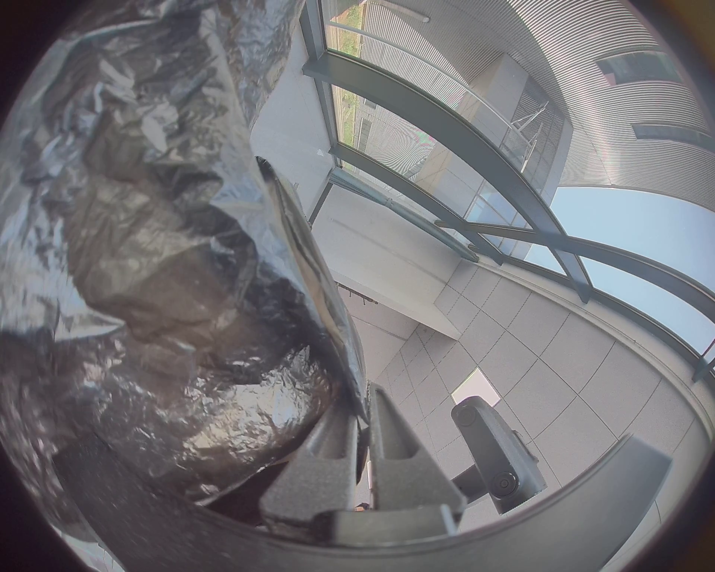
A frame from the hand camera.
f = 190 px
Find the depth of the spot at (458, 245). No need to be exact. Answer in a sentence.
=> The spot at (458, 245) is at a depth of 349 cm.
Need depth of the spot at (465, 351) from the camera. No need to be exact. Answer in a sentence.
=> The camera sees the spot at (465, 351) at a depth of 286 cm.
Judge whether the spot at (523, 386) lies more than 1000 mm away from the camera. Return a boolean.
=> true
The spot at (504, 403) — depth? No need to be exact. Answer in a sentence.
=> The distance between the lens and the spot at (504, 403) is 179 cm.
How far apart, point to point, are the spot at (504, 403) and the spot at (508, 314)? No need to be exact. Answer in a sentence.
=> Going straight from the spot at (504, 403) to the spot at (508, 314) covers 127 cm.
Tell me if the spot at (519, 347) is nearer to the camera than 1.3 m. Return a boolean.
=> false
